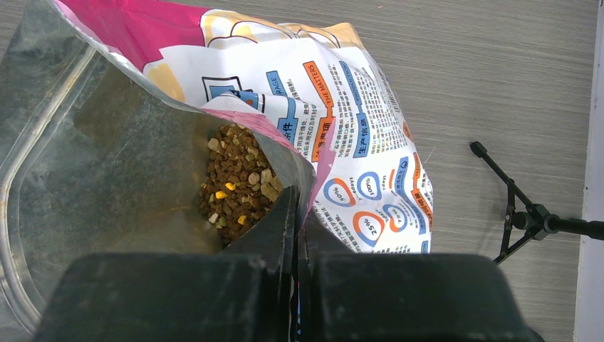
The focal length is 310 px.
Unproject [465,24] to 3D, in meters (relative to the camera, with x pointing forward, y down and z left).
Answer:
(0.434, -0.210, -0.230)

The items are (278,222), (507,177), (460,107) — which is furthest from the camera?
(460,107)

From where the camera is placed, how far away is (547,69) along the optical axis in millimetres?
444

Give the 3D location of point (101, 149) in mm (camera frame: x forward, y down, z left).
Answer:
(167, -12, 111)

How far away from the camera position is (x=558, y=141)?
0.441 metres

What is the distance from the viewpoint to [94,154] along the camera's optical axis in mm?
164

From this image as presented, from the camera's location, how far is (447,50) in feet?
1.409

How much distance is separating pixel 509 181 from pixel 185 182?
1.265 ft

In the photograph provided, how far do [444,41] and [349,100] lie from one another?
348mm

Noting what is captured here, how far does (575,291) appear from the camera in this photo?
0.436m

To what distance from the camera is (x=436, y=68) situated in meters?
0.427

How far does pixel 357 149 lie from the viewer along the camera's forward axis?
0.162 metres

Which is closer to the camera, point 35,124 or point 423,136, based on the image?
point 35,124

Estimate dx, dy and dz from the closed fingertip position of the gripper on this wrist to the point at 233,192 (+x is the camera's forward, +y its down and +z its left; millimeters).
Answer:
(114, 0, 57)

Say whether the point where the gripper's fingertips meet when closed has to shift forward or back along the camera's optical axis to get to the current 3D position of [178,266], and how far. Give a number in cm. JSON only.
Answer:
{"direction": "back", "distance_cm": 11.6}

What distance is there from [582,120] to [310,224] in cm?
53.7

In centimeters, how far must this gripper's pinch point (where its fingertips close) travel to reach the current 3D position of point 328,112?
5.0

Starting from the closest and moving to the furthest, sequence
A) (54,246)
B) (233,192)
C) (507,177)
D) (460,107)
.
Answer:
(54,246)
(233,192)
(507,177)
(460,107)

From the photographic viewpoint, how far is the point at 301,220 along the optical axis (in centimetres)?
11.5

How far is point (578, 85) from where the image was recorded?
0.448 m

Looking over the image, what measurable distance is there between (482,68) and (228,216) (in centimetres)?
40.5

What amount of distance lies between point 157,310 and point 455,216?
1.482 feet

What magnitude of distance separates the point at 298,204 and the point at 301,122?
46 millimetres

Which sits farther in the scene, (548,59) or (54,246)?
(548,59)

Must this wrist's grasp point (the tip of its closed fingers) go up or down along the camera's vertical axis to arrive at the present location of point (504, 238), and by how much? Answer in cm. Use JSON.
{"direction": "down", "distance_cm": 7.0}

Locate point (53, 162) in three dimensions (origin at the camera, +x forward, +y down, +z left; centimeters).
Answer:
(14.5, -0.4, 11.9)

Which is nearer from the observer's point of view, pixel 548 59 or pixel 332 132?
pixel 332 132
